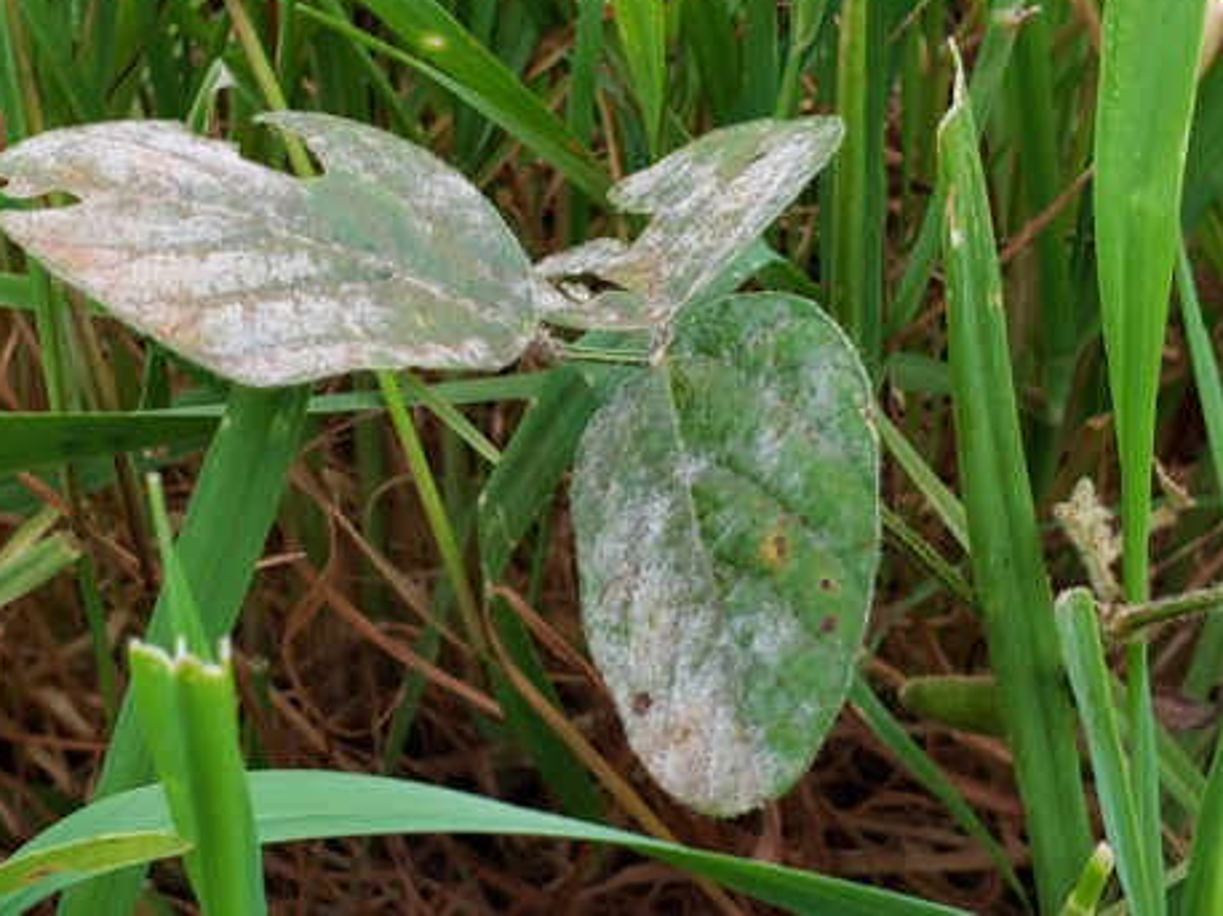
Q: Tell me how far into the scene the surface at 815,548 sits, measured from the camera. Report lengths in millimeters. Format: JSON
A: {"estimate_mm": 310}
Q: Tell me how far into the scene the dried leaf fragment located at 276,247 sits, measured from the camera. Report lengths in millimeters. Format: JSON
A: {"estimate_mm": 331}
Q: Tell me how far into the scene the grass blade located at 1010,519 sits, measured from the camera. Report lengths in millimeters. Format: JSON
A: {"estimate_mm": 327}
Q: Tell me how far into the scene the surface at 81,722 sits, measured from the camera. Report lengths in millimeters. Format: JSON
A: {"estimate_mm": 427}
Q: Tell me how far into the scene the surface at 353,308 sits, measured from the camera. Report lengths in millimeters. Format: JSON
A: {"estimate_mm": 326}
